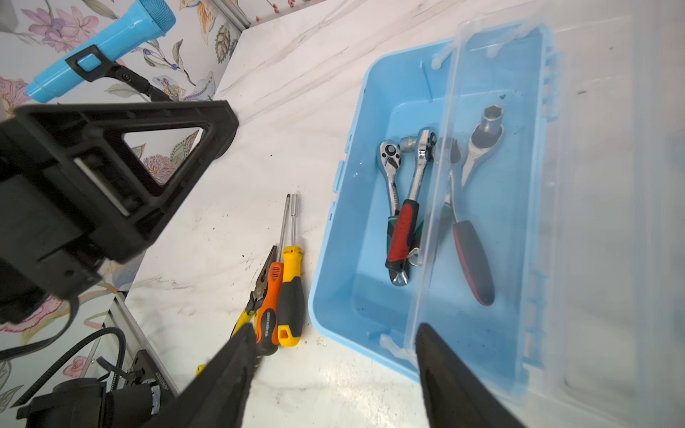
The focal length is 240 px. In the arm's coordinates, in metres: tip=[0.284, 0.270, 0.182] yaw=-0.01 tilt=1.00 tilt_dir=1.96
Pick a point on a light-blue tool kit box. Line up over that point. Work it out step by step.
Light-blue tool kit box: pixel (590, 189)
Where the gripper would land: (423, 324)
Offset right in the picture ≈ 0.147 m
Offset up in the picture ≈ 0.093 m
Picture right, in the arm's axes = (cos(yaw), sin(yaw)) = (cos(-0.01), sin(-0.01)) = (1.000, -0.010)
Picture up, in the arm's axes = (-sin(yaw), cos(yaw)) = (0.010, 1.000)
Move = offset right × picture right + offset up × picture up = 0.147 × (1.000, -0.010) + 0.093 × (0.010, 1.000) = (0.148, 0.092) m
Target = tip + move = (0.284, 0.270) + (0.148, 0.092) = (0.432, 0.362) m
Distance to move = √(0.148² + 0.092²) = 0.174 m
Lined up already (within 0.02 m)? 0.174 ≥ 0.02, so no
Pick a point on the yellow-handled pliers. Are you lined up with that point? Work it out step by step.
Yellow-handled pliers: pixel (258, 295)
Where the gripper would land: (423, 324)
Offset right in the picture ≈ -0.212 m
Offset up in the picture ≈ 0.034 m
Picture right, in the arm's axes = (cos(yaw), sin(yaw)) = (cos(-0.01), sin(-0.01)) = (1.000, -0.010)
Picture up, in the arm's axes = (-sin(yaw), cos(yaw)) = (0.010, 1.000)
Move = offset right × picture right + offset up × picture up = -0.212 × (1.000, -0.010) + 0.034 × (0.010, 1.000) = (-0.212, 0.036) m
Target = tip + move = (0.284, 0.270) + (-0.212, 0.036) = (0.072, 0.306) m
Distance to move = √((-0.212)² + 0.036²) = 0.215 m
Lined up (within 0.02 m)? 0.215 ≥ 0.02, so no
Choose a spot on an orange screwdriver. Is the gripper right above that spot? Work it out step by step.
Orange screwdriver: pixel (267, 332)
Where the gripper would land: (423, 324)
Offset right in the picture ≈ -0.174 m
Offset up in the picture ≈ -0.008 m
Picture right, in the arm's axes = (cos(yaw), sin(yaw)) = (cos(-0.01), sin(-0.01)) = (1.000, -0.010)
Picture up, in the arm's axes = (-sin(yaw), cos(yaw)) = (0.010, 1.000)
Move = offset right × picture right + offset up × picture up = -0.174 × (1.000, -0.010) + (-0.008) × (0.010, 1.000) = (-0.174, -0.006) m
Target = tip + move = (0.284, 0.270) + (-0.174, -0.006) = (0.110, 0.264) m
Distance to move = √((-0.174)² + (-0.006)²) = 0.174 m
Lined up (within 0.02 m)? 0.174 ≥ 0.02, so no
